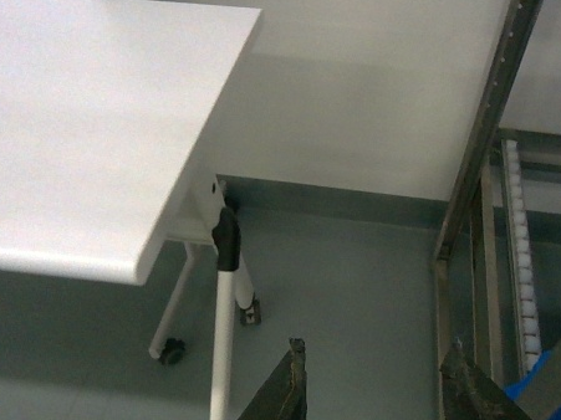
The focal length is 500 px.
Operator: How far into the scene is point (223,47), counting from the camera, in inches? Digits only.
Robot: 26.2
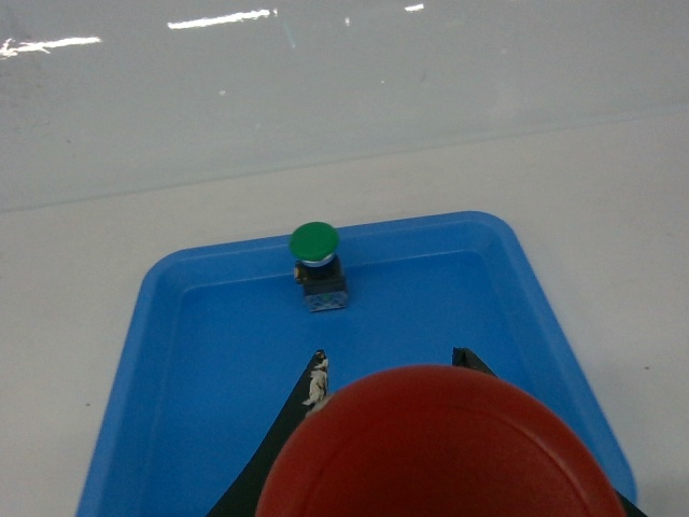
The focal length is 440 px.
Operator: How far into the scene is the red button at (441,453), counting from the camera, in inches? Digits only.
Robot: 2.5
